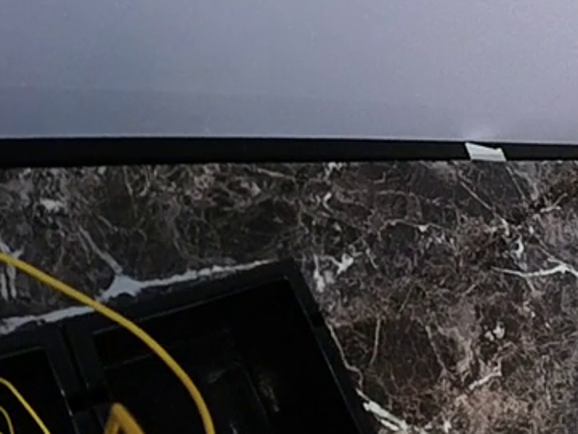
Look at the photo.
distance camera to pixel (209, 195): 0.374 m
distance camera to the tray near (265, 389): 0.308 m
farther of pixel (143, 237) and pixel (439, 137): pixel (439, 137)
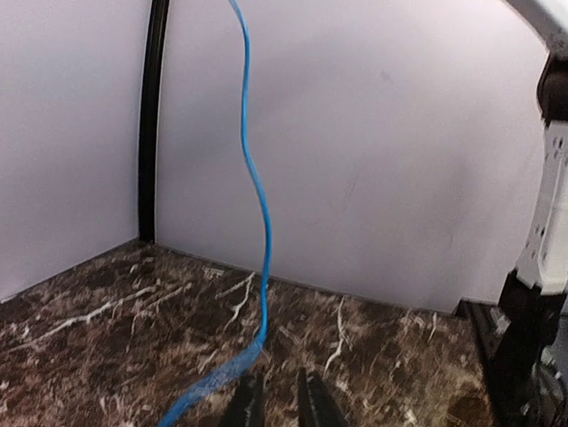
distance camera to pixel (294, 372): 0.377 m
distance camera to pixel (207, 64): 0.636 m
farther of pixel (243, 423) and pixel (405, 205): pixel (405, 205)
